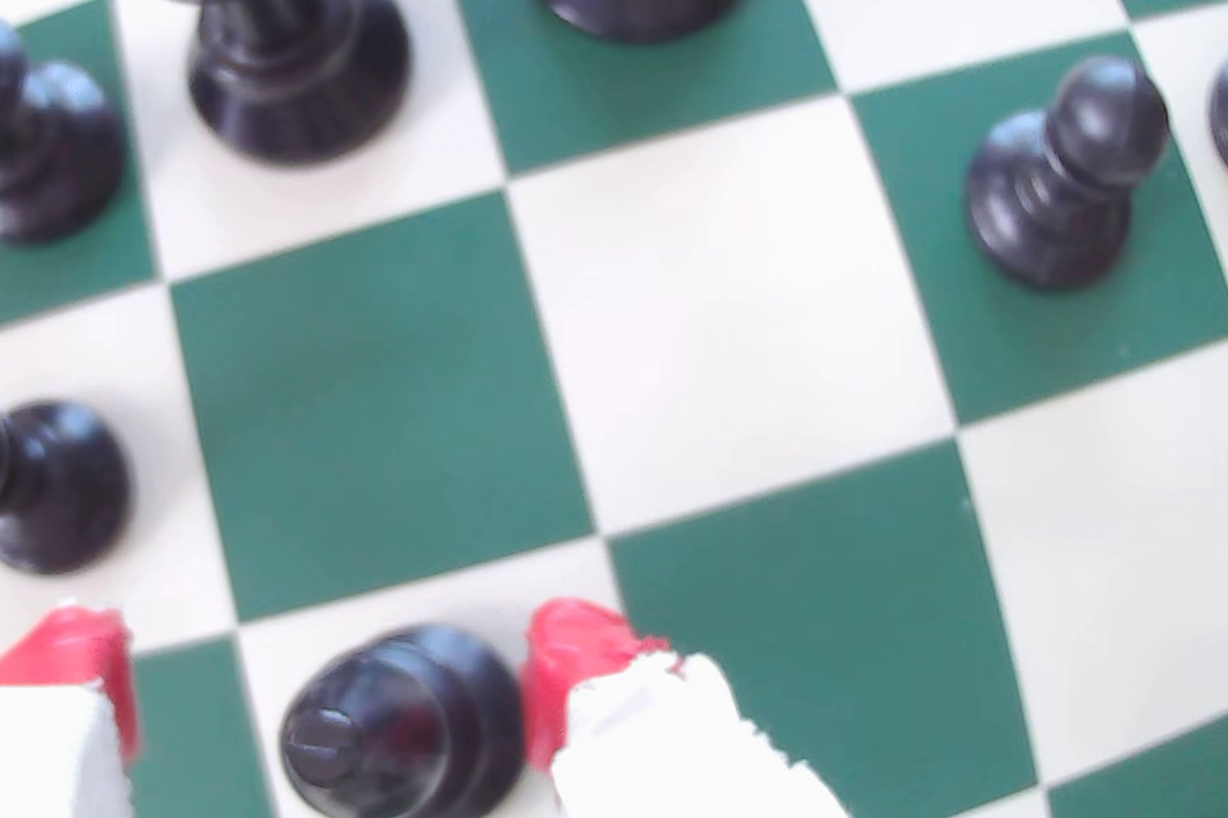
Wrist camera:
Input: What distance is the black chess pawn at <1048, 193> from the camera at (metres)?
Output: 0.125 m.
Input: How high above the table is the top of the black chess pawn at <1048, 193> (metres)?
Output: 0.032 m.
